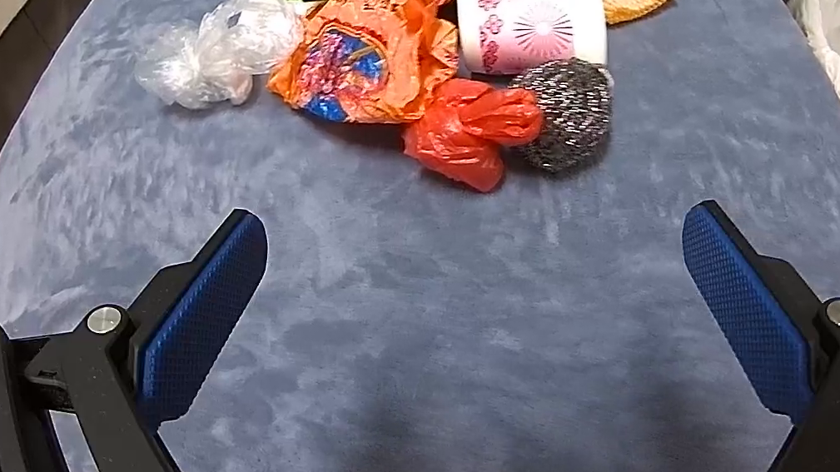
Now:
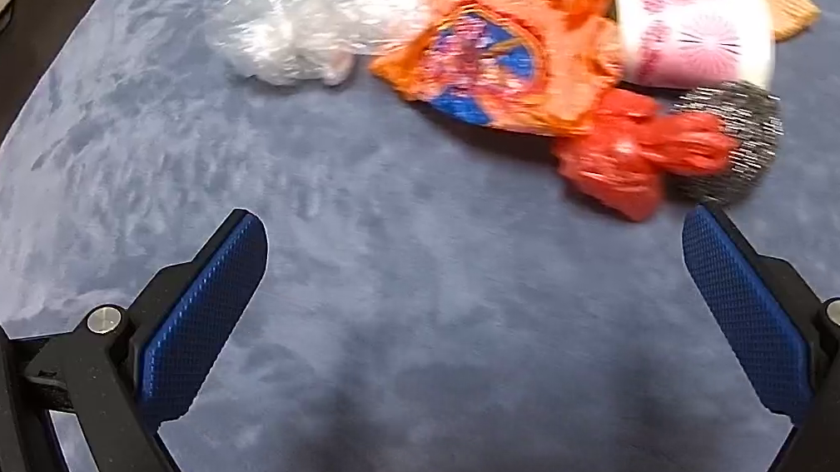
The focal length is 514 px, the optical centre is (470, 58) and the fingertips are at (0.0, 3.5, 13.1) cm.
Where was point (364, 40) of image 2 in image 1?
[250, 63]
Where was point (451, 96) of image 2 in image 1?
[319, 100]
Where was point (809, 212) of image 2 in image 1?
[664, 172]
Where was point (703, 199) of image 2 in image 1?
[544, 167]
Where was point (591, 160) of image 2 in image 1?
[425, 139]
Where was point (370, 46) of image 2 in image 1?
[257, 67]
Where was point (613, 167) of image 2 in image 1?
[443, 144]
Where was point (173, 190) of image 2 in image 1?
[120, 203]
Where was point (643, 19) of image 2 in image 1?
[479, 16]
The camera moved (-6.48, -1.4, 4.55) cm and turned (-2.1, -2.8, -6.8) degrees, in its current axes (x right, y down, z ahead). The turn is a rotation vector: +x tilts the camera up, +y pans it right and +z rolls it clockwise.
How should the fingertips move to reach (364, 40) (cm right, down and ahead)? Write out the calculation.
Match in image 1: (250, 63)
Lens distortion: too large to triangulate
Depth ≈ 26.5 cm
Right of the camera ≈ -5.6 cm
Down from the camera ≈ -1.0 cm
From the fingertips = (right, down, depth) − fingertips = (-5.6, -1.0, 26.5) − (0.0, 3.5, 13.1) = (-5.6, -4.5, 13.4) cm
Between the fingers? no
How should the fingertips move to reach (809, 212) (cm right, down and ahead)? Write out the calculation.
Match in image 1: (664, 172)
Lens distortion: too large to triangulate
Depth ≈ 21.7 cm
Right of the camera ≈ 17.8 cm
Down from the camera ≈ 8.1 cm
From the fingertips = (right, down, depth) − fingertips = (17.8, 8.1, 21.7) − (0.0, 3.5, 13.1) = (17.8, 4.6, 8.6) cm
Between the fingers? no
